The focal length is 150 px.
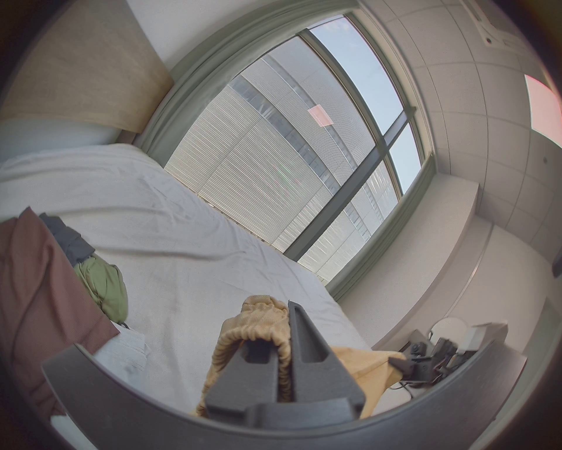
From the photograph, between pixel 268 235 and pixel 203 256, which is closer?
pixel 203 256

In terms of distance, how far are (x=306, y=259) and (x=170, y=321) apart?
1459 mm

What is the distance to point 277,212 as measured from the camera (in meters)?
1.353

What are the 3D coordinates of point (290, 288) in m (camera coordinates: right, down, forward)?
(0.056, 0.358, 0.821)

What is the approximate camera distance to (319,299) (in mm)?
1001

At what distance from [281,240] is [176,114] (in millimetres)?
1302

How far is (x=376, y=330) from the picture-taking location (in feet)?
4.634

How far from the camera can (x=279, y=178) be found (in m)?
1.239

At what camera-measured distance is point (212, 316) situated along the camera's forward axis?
1.037 ft

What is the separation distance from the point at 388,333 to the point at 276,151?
2296 mm

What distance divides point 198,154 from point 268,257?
86.9 centimetres

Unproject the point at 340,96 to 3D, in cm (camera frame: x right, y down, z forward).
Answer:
(57.1, -122.7, 111.8)

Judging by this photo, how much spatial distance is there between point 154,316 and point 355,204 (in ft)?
5.763

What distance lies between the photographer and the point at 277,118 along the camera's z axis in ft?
3.392

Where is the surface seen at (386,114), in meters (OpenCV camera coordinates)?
(1.271, -1.329, 1.335)

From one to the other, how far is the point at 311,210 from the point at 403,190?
1.565 metres

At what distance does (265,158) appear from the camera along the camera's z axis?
1130 mm

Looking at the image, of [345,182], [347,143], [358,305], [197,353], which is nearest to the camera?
[197,353]

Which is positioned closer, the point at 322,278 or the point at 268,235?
the point at 268,235

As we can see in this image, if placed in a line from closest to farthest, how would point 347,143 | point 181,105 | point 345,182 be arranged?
1. point 181,105
2. point 347,143
3. point 345,182

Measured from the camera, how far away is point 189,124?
0.746 metres

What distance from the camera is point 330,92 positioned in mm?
1072

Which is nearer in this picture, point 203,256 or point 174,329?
point 174,329
